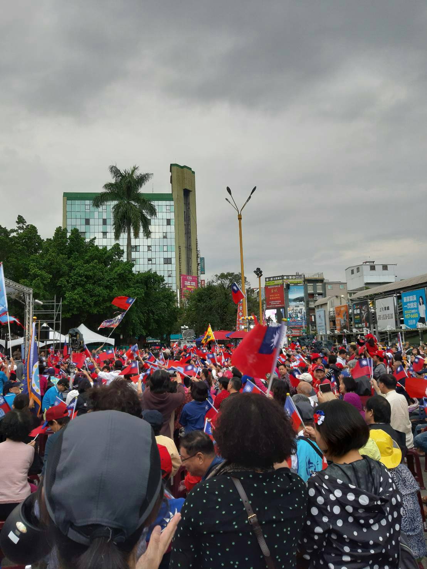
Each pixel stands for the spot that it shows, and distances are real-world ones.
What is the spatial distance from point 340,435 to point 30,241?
40211mm

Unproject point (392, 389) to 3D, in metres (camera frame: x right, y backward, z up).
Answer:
(2.28, -5.87, -1.34)

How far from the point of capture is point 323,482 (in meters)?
2.17

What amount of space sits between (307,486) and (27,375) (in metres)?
6.72

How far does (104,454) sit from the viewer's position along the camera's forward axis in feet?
4.29

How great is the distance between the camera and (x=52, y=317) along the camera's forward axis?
38219mm

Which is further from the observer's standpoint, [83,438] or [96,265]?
[96,265]

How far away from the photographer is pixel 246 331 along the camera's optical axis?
21.0 meters

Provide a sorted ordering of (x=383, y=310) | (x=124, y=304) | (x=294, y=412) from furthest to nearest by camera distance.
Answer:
(x=383, y=310) > (x=124, y=304) > (x=294, y=412)

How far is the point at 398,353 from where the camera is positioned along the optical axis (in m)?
12.0

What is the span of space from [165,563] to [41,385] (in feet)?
25.8

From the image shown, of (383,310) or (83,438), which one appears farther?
(383,310)

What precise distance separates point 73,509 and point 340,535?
139 cm

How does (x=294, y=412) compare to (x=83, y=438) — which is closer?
(x=83, y=438)

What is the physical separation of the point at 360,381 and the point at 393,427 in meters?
2.75

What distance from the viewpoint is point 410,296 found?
42344mm

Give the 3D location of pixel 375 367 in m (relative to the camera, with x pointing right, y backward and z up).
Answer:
(3.83, -10.90, -1.96)

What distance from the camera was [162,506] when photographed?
2127 millimetres

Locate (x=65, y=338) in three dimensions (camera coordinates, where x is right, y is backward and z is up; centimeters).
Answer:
(-1097, -3412, -404)

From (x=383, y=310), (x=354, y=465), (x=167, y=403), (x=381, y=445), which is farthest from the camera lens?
(x=383, y=310)

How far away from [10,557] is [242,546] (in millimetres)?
837

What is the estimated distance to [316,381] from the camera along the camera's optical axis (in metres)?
8.76

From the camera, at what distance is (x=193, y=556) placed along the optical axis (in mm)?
1796
